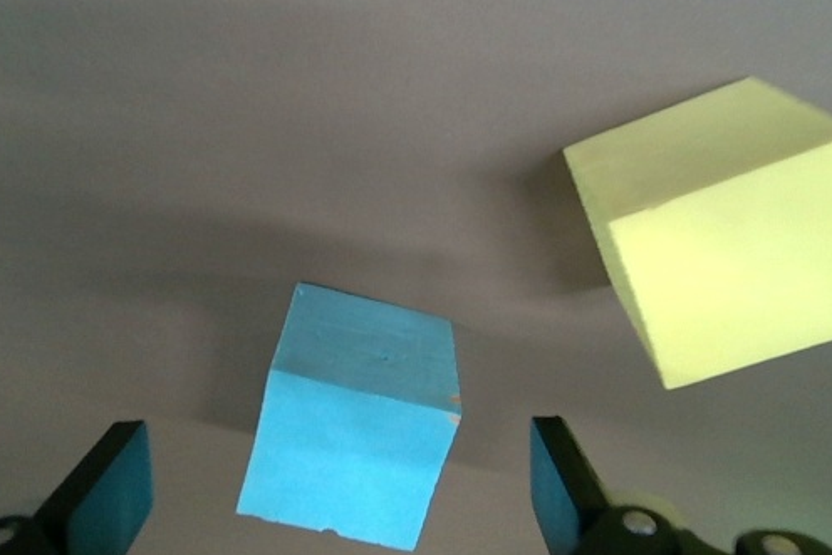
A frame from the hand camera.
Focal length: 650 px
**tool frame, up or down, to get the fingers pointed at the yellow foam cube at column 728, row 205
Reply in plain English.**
In the gripper's own frame, pointing straight at the yellow foam cube at column 728, row 205 requires the gripper to move up.

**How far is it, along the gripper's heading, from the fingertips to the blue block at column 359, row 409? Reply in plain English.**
The fingertips would come level with the blue block at column 359, row 409 after a forward move of 3.2 cm.

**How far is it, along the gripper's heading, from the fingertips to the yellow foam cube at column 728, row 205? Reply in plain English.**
The fingertips would come level with the yellow foam cube at column 728, row 205 after a forward move of 0.7 cm.

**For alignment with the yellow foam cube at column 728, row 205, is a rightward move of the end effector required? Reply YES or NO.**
YES

